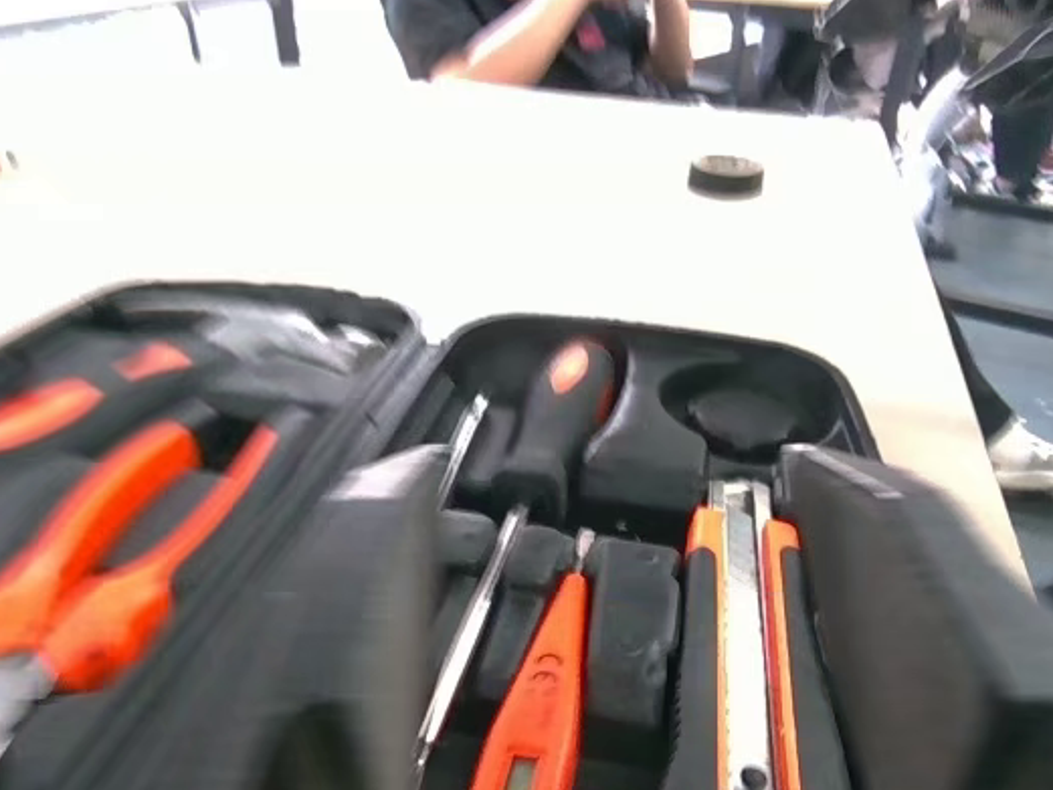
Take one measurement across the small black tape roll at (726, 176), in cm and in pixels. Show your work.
True size: about 4.7 cm
Endpoints: (690, 176), (762, 176)
Apparent size = 762 - 690 = 72 px
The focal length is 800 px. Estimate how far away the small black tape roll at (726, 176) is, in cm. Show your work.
Depth = focal length * true size / apparent size = 800 * 4.7 / 72 = 52.2 cm
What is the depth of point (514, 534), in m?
0.206
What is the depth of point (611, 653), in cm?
17.3
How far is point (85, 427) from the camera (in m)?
0.232
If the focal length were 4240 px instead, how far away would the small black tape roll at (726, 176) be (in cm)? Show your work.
Depth = focal length * true size / apparent size = 4240 * 4.7 / 72 = 276.8 cm
